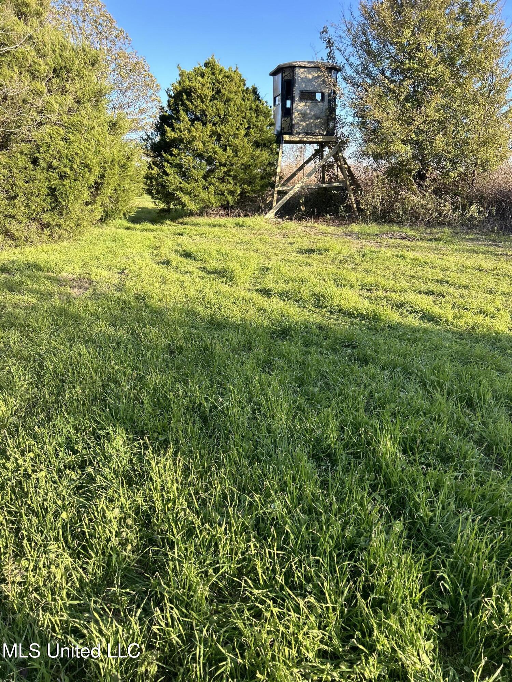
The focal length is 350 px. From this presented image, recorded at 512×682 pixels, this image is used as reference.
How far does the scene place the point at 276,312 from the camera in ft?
12.2

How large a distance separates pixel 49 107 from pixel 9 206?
2.16 meters

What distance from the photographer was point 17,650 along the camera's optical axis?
1.07m

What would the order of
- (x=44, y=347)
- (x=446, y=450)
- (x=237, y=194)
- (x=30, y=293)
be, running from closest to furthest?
(x=446, y=450) → (x=44, y=347) → (x=30, y=293) → (x=237, y=194)

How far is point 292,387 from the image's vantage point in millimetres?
2393

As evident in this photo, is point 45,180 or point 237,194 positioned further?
point 237,194

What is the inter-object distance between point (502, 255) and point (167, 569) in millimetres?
7710

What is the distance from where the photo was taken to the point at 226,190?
12.5 meters

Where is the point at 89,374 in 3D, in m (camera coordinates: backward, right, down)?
(-2.50, -1.19, 0.24)

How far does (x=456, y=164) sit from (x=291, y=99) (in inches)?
234

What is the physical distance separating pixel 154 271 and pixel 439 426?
4.79m

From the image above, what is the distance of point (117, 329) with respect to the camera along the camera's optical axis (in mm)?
3334

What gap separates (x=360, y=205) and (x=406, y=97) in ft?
10.4

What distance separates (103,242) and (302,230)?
5.55 m

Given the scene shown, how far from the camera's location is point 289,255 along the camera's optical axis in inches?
270

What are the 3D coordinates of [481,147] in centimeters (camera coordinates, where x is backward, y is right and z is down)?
(-988, 635, -546)

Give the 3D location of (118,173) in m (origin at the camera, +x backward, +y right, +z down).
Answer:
(-9.22, -3.62, -4.43)

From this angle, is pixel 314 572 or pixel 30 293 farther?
pixel 30 293

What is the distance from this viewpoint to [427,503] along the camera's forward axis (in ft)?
4.80

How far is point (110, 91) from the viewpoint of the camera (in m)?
8.56

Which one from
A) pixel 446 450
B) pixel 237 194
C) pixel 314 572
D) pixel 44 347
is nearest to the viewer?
pixel 314 572

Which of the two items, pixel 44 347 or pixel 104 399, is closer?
pixel 104 399

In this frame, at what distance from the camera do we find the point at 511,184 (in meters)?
9.80
